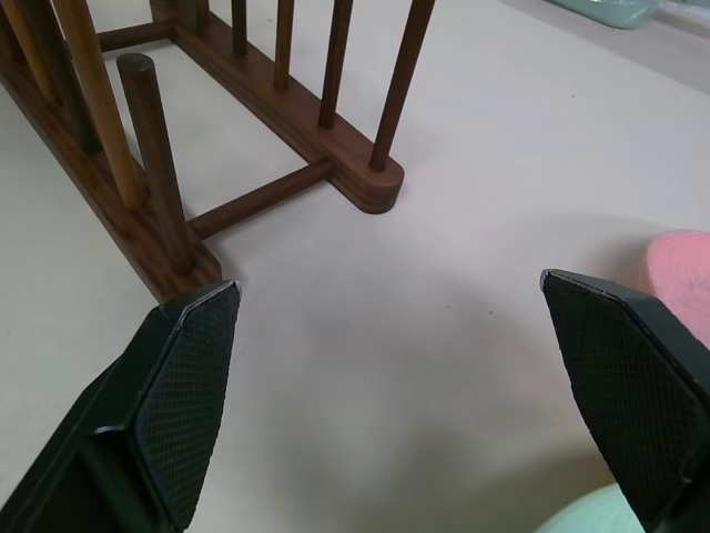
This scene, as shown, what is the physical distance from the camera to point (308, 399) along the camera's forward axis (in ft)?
0.49

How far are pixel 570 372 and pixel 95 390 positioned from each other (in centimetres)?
8.8

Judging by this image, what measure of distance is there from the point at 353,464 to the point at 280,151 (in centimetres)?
15.9

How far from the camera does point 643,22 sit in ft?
1.39

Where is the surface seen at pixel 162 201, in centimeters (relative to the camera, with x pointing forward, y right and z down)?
(13.8, -5.9, -2.0)

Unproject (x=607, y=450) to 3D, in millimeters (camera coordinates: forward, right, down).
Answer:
(77, 46, 33)

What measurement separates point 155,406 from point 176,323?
0.57 inches

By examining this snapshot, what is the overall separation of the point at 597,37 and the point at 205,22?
1.089ft

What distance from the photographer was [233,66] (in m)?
0.25

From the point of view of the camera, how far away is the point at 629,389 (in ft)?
0.23

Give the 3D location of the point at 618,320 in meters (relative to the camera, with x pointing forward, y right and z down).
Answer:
(0.074, 0.046, 0.009)

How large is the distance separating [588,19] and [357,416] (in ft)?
1.46

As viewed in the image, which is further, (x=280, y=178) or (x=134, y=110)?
(x=280, y=178)

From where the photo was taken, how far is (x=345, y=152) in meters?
0.21

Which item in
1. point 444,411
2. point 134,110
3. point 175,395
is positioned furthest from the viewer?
point 444,411

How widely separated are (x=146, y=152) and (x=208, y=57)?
0.547ft

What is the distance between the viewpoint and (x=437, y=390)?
157 millimetres

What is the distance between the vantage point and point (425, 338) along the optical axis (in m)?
0.17

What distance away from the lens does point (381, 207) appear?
8.19 inches

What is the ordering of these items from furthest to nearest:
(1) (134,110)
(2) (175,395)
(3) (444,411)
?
(3) (444,411), (1) (134,110), (2) (175,395)

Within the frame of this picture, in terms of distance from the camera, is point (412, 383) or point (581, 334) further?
point (412, 383)

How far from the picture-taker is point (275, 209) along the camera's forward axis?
0.664 feet
